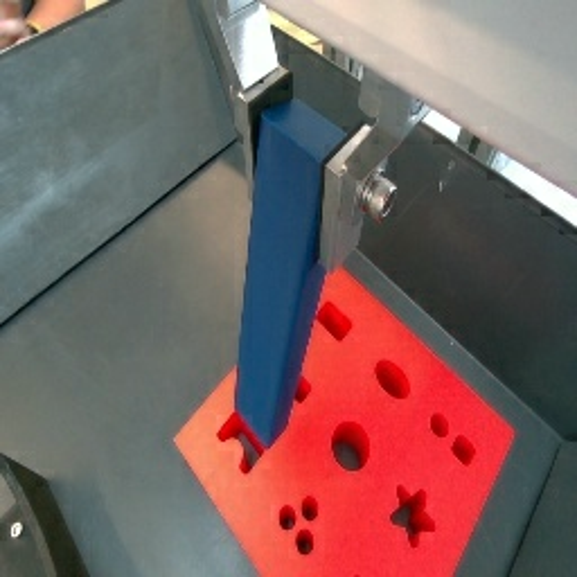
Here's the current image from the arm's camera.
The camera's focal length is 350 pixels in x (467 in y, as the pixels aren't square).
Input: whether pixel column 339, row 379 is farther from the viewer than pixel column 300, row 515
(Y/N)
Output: Y
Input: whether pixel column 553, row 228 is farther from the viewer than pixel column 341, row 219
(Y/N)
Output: Y
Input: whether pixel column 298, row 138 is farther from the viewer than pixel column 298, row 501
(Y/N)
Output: N
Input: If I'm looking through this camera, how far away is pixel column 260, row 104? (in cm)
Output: 12.8
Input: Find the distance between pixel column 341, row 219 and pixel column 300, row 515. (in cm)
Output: 24.1
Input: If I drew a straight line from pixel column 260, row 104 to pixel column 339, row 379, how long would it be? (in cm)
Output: 26.0
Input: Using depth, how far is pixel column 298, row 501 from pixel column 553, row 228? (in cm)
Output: 29.8
